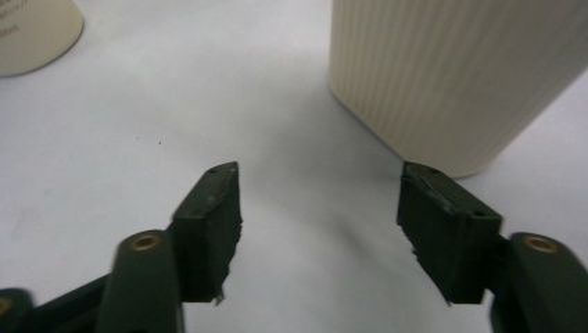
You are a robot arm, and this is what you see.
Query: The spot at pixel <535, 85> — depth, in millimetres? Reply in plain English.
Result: From the lens, the spot at pixel <535, 85> is about 92 millimetres away.
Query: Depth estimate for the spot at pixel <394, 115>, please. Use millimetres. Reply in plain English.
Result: In this image, the depth of the spot at pixel <394, 115> is roughly 134 millimetres.
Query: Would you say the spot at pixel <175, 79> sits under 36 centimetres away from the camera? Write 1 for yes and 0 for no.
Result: 1
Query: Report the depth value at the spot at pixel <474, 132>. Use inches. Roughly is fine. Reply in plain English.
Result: The camera sees the spot at pixel <474, 132> at a depth of 4 inches.
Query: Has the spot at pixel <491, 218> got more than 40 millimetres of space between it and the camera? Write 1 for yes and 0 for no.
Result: 1
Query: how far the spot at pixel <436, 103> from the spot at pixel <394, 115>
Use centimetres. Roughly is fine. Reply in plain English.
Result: Straight-line distance, the spot at pixel <436, 103> to the spot at pixel <394, 115>: 2 centimetres.
